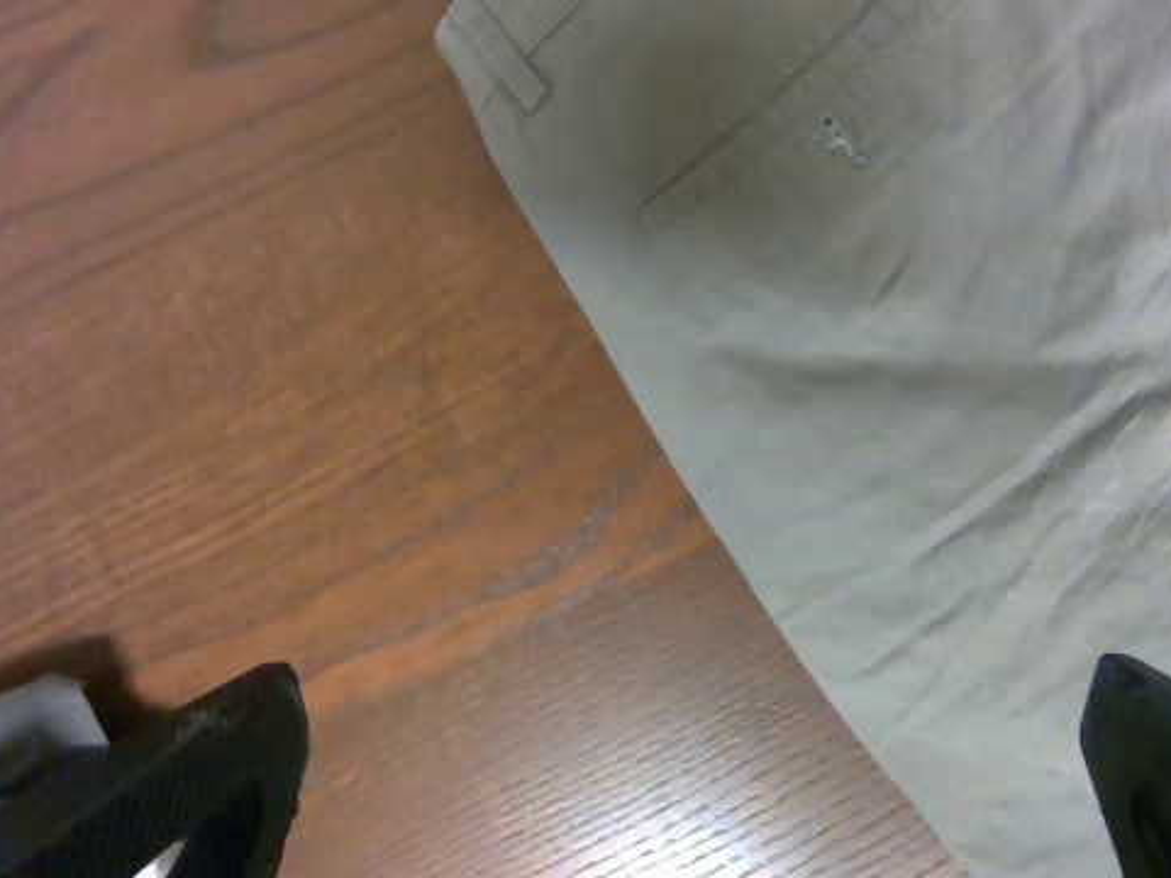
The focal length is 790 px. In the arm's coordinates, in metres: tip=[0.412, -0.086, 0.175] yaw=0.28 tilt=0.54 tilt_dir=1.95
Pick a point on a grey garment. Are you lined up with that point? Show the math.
Grey garment: at (1045, 362)
Spot straight below the gripper: (723, 591)
Offset right in the image ≈ 0.103 m
Offset up in the image ≈ 0.075 m
Image right, in the arm's axes = (cos(yaw), sin(yaw)) = (cos(0.28), sin(0.28)) = (0.961, 0.276)
Image up, in the arm's axes = (-sin(yaw), cos(yaw)) = (-0.276, 0.961)
Move = offset right × image right + offset up × image up = 0.103 × (0.961, 0.276) + 0.075 × (-0.276, 0.961) = (0.078, 0.101) m
Goal = tip + move = (0.412, -0.086) + (0.078, 0.101) = (0.490, 0.015) m
Length of the move = √(0.078² + 0.101²) = 0.128 m
Lined up (within 0.02 m)? 0.128 ≥ 0.02, so no
